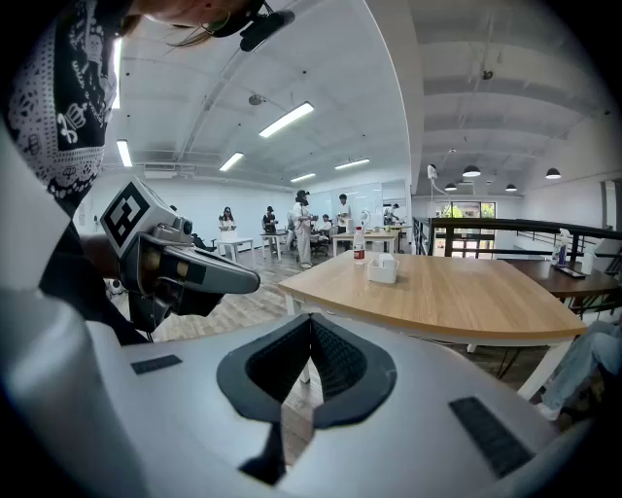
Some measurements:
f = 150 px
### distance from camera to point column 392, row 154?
around 4.26 m

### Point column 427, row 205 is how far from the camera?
around 4.54 m

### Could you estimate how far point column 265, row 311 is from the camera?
around 1.61 m

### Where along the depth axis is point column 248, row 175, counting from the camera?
around 5.18 m

